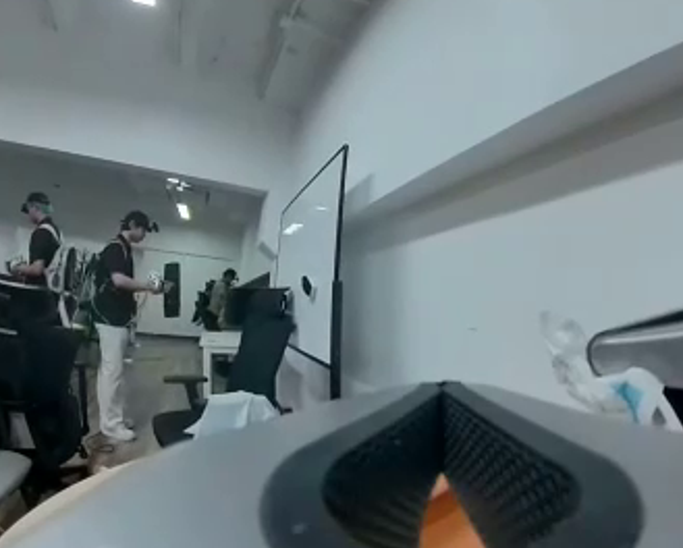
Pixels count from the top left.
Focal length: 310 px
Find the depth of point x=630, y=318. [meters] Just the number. 0.46
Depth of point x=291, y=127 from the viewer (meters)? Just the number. 3.18
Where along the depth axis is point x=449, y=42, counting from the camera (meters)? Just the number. 0.86
